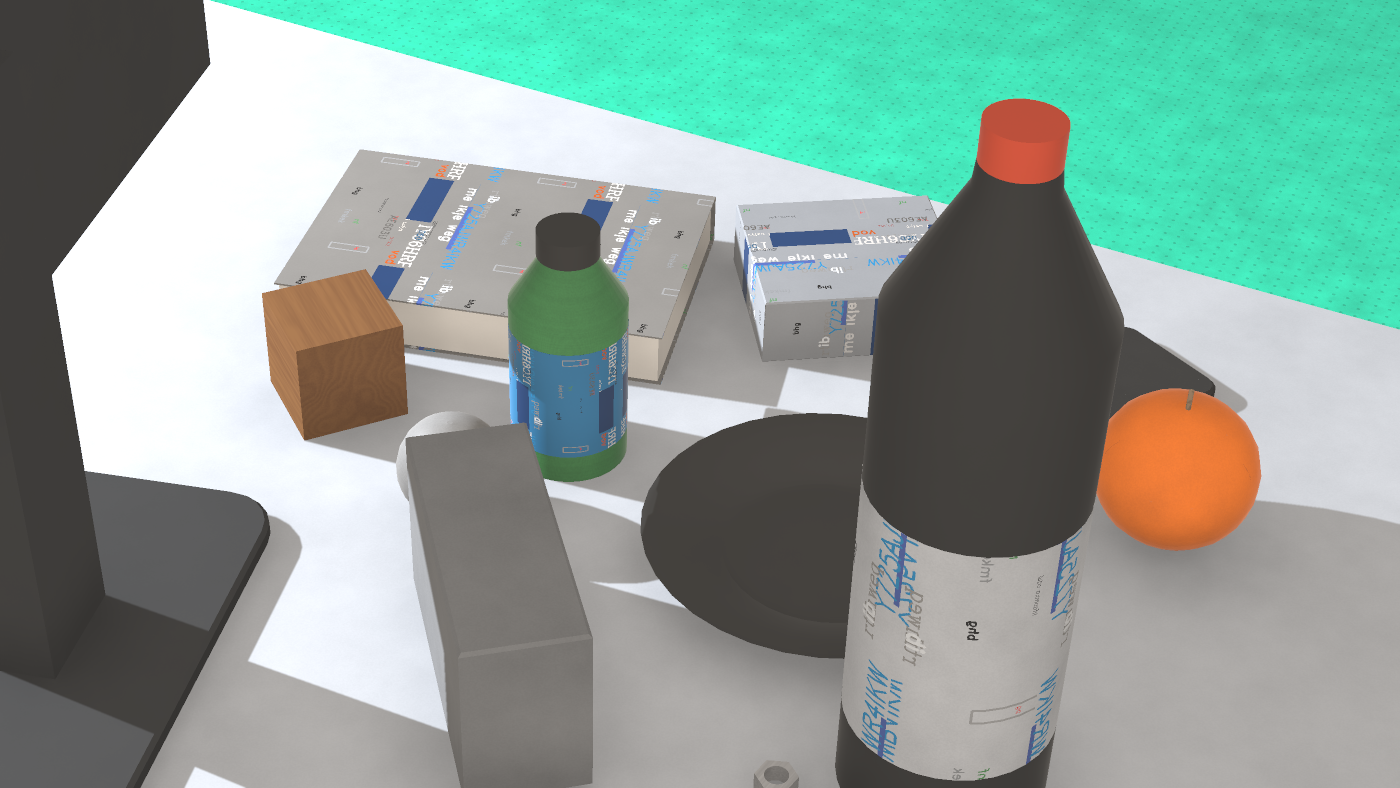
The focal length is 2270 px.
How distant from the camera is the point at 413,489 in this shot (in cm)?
97.9

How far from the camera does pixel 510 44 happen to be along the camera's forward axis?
3.443 meters

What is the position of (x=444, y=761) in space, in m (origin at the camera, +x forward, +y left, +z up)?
(0.947, 0.106, -0.153)

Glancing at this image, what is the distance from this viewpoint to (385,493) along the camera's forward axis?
42.77 inches

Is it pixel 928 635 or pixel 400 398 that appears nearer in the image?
pixel 928 635

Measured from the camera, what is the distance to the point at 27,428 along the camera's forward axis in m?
0.903

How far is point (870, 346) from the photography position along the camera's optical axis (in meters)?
1.185

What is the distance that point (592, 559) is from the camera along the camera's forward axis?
3.452 feet

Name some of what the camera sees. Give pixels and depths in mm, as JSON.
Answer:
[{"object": "book", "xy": [484, 240], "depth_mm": 1213}, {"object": "box", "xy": [822, 270], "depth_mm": 1185}]

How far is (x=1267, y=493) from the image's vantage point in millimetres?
1107

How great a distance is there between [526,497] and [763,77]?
8.164 ft

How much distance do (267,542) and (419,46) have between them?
96.90 inches

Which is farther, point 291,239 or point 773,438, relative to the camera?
point 291,239

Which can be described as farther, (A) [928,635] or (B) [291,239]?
(B) [291,239]

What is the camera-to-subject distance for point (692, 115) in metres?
3.287

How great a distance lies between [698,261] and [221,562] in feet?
1.108

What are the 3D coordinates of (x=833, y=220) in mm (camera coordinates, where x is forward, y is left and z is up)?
(1225, -72, 93)

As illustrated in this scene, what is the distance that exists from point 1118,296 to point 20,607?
1.993ft
